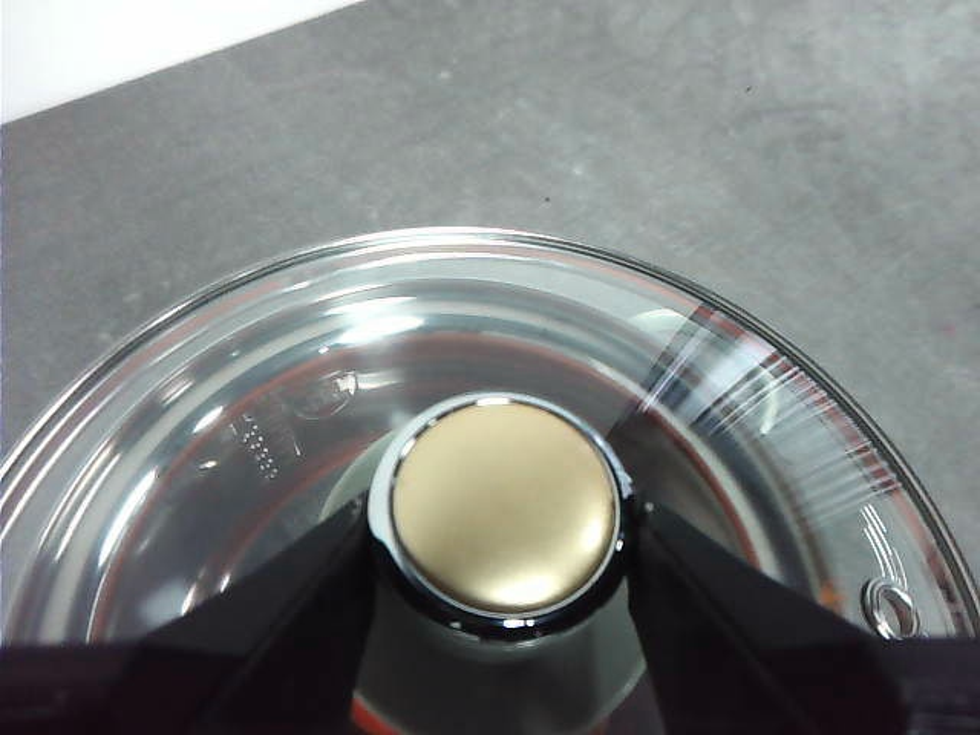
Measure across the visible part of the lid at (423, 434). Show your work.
Actual span ~ 21.2 cm
Edge pixels: (25, 437), (878, 431)
Span in the image = sqrt((878 - 25)**2 + (437 - 431)**2) = 853 px
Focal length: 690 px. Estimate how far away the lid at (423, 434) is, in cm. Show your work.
Depth = focal length * actual span / span in the image = 690 * 21.2 / 853 = 17.1 cm
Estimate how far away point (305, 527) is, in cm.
19.4
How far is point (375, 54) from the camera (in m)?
0.598
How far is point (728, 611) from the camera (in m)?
0.085
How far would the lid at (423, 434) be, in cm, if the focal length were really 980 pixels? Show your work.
Depth = focal length * actual span / span in the image = 980 * 21.2 / 853 = 24.4 cm
